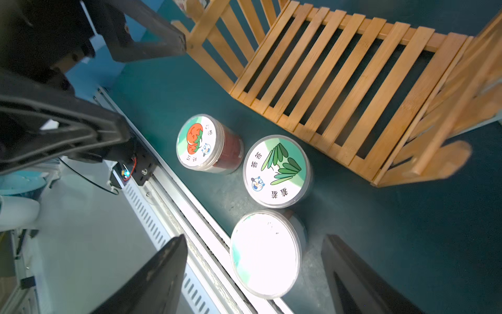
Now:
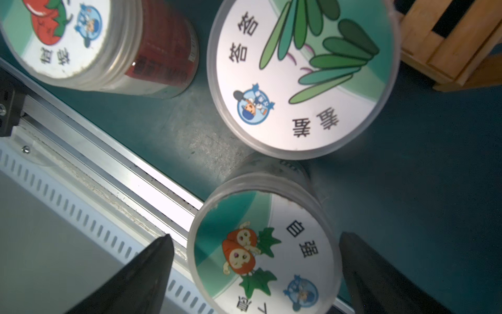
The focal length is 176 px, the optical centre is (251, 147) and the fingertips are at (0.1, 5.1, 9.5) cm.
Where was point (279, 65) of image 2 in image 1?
[267, 170]
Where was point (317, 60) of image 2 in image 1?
[280, 170]
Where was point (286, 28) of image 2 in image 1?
[270, 158]
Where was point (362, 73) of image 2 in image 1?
[295, 176]
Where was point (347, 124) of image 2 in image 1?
[291, 195]
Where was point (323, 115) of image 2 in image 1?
[282, 190]
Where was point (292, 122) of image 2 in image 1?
[271, 192]
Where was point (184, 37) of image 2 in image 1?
[237, 148]
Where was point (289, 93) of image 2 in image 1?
[270, 181]
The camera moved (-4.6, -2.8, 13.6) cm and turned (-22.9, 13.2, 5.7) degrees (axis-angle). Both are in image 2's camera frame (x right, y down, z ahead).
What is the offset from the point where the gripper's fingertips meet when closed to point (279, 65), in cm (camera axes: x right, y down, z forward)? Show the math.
In image 1: (267, 170)
Lens distortion: small
Without the rotation = (267, 170) rotated by (22.9, -13.2, -5.7) degrees = (224, 98)
Parallax in x = 224 - 279 = -55 px
Pixels from centre = 224 - 251 = -27 px
Depth = (focal length * move right - pixels from centre * move ahead) / parallax = (176 * (-4.6) - (-27) * 13.6) / (-55) = (-809.6 - (-367.2)) / (-55) = -442.4 / (-55) = 8.0 cm
Right of the camera: about 1.3 cm
Down from the camera: about -3.5 cm
Offset = (right, down, depth) - fingertips = (1.3, -3.5, 8.0) - (0.1, 5.1, 9.5) = (1.2, -8.6, -1.5) cm
Between the fingers? no
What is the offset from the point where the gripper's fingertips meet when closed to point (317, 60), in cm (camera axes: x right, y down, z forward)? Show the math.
In image 1: (280, 170)
Lens distortion: small
Without the rotation = (280, 170) rotated by (22.9, -13.2, -5.7) degrees = (238, 97)
Parallax in x = 238 - 317 = -79 px
Pixels from centre = 238 - 251 = -13 px
Depth = (focal length * move right - pixels from centre * move ahead) / parallax = (176 * (-4.6) - (-13) * 13.6) / (-79) = (-809.6 - (-176.8)) / (-79) = -632.8 / (-79) = 8.0 cm
Right of the camera: about 3.0 cm
Down from the camera: about -3.7 cm
Offset = (right, down, depth) - fingertips = (3.0, -3.7, 8.0) - (0.1, 5.1, 9.5) = (2.9, -8.8, -1.5) cm
Between the fingers? no
